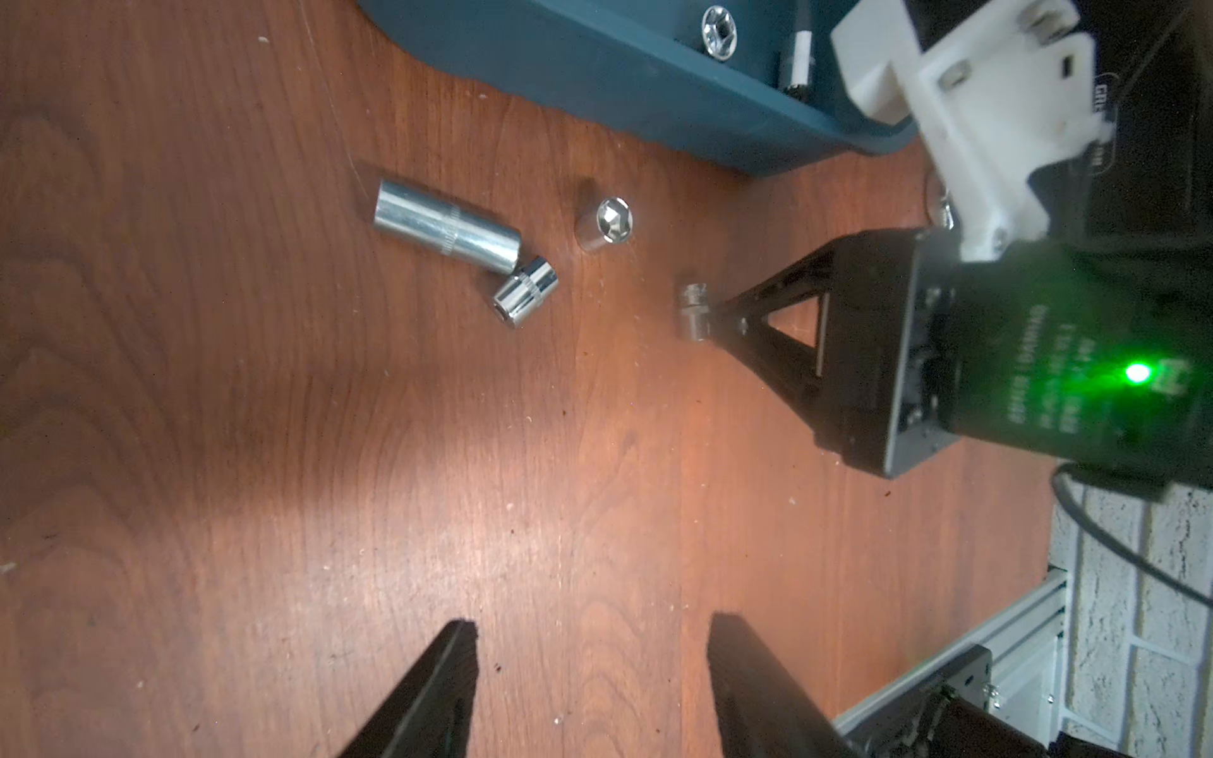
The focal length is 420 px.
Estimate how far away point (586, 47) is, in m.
0.124
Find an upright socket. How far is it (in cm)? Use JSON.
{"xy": [608, 222], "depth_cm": 17.1}
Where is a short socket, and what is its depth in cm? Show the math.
Pixel: (525, 292)
Edge pixels: (501, 314), (550, 265)
Size in the image = √((550 − 501)² + (314 − 265)²) = 69 px
Physical size ≈ 2.6 cm
Depth = focal length × physical size / size in the image = 420 × 2.6 / 69 = 15.8 cm
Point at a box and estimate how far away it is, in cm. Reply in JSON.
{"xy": [655, 86], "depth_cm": 14.3}
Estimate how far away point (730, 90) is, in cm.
13.2
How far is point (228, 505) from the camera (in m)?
0.137
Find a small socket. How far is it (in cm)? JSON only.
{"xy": [693, 311], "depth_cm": 20.6}
